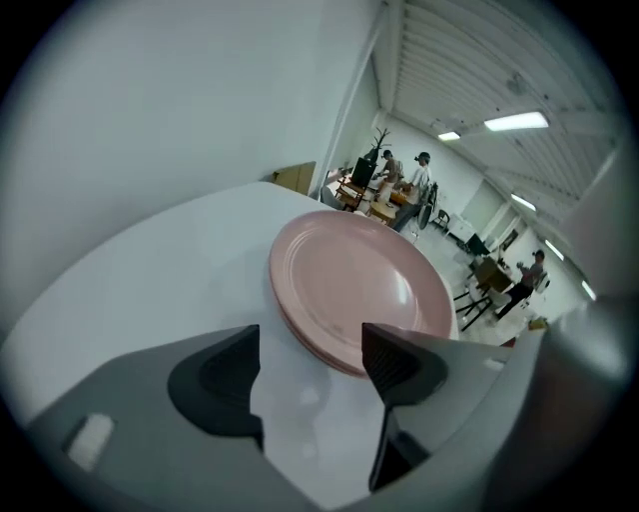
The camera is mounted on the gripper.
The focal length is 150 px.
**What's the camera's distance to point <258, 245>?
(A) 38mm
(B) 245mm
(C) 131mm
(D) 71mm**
(B) 245mm

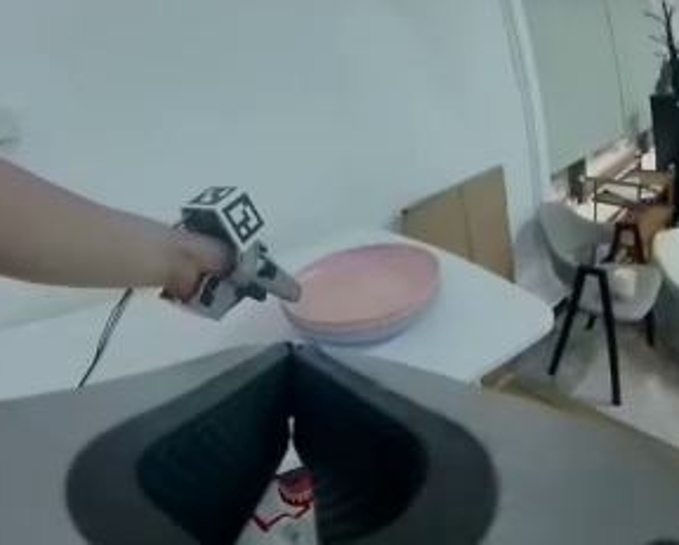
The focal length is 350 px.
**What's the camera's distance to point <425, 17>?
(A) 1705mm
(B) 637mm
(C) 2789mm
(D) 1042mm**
(D) 1042mm

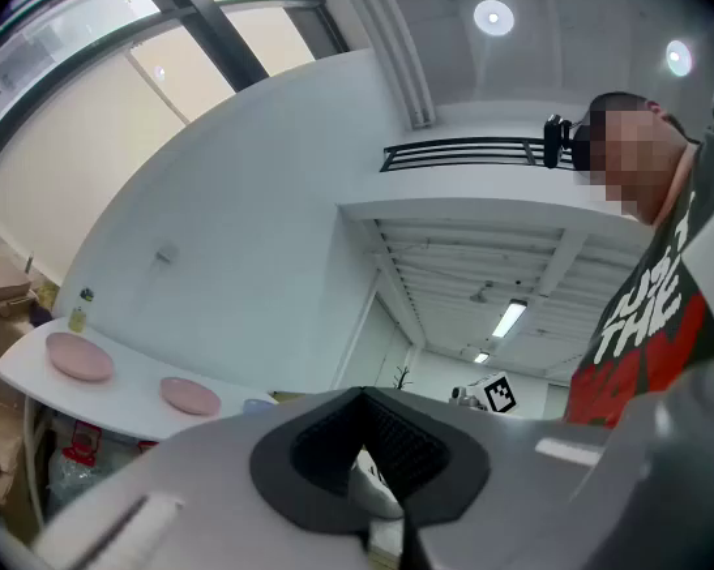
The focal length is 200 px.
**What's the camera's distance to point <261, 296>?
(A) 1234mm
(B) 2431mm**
(A) 1234mm

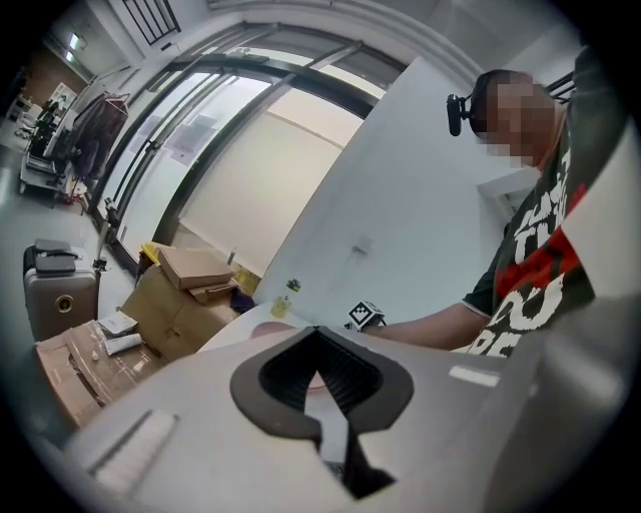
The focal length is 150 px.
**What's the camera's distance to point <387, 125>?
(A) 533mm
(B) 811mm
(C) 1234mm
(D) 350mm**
(B) 811mm

